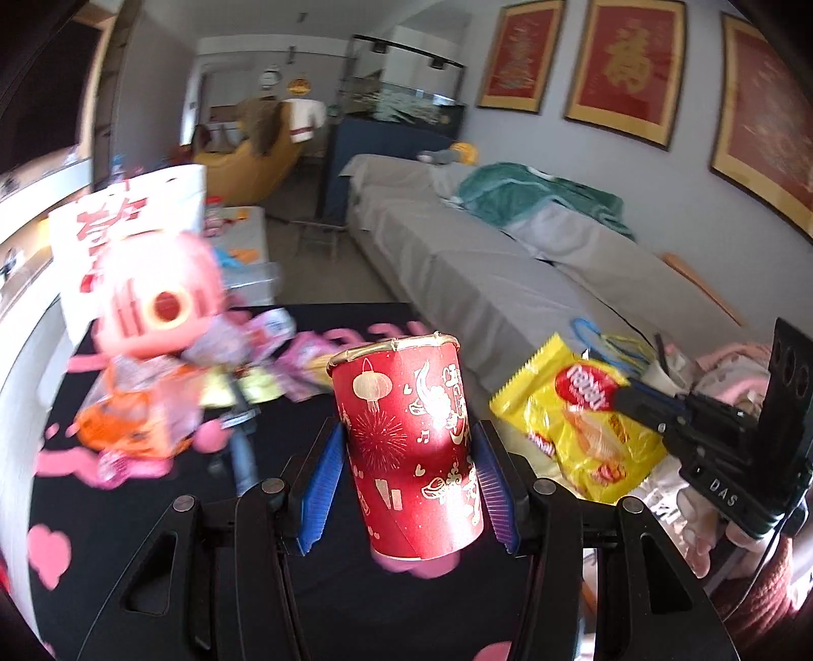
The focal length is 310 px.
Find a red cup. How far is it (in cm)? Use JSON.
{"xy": [399, 391], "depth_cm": 10.3}
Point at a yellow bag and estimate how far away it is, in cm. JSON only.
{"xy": [557, 400], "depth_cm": 17.6}
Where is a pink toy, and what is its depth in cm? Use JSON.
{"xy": [159, 288], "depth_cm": 26.9}
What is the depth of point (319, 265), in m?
1.738
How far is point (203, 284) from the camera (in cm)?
32.0
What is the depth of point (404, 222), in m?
1.354
